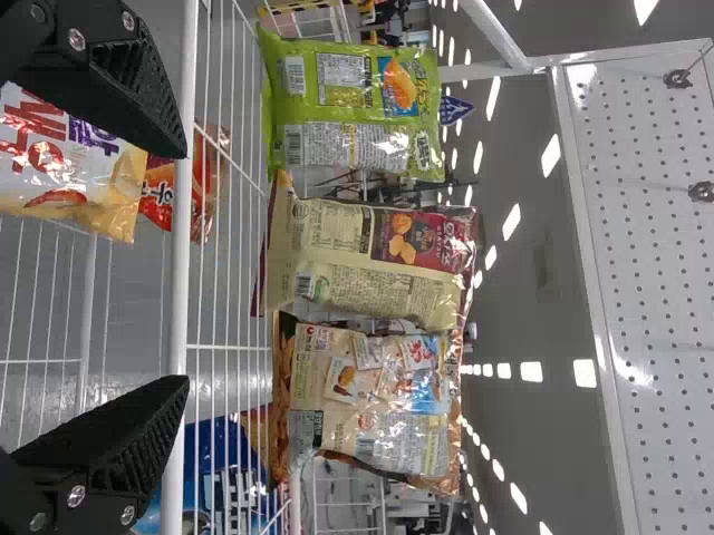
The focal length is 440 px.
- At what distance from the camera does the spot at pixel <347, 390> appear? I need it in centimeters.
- Somewhere near 42.0 centimeters.
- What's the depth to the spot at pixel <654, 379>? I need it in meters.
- The depth is 0.469 meters.
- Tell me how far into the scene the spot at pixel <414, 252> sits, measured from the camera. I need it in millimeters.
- Looks like 476 millimeters.
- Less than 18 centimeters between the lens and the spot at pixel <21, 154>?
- No
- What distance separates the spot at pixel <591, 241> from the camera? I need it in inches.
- 19.8 inches.
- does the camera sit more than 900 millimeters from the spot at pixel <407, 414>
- No
